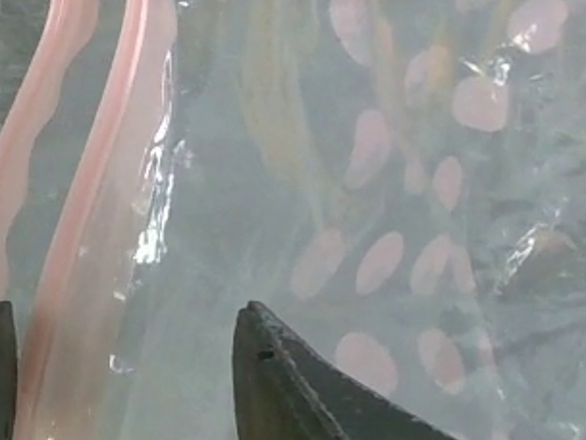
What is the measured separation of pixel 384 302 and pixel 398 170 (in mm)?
59

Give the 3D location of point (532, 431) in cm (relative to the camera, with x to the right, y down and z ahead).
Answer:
(10.3, 9.3, 39.1)

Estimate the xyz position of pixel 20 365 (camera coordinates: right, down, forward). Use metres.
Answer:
(-0.052, 0.028, 0.152)

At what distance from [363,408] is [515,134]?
327 mm

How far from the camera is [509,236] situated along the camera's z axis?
40.0cm

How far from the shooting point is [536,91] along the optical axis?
0.411 m

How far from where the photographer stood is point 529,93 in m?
0.410

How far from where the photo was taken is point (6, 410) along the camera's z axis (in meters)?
0.130

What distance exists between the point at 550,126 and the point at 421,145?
0.064 metres

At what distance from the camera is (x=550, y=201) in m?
0.409

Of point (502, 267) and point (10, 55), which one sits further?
point (502, 267)

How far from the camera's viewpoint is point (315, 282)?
0.374 m

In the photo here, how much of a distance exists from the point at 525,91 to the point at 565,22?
0.041 metres

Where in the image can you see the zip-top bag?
[477,145]

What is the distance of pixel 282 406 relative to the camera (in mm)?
104

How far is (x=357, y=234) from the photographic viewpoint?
1.248 feet
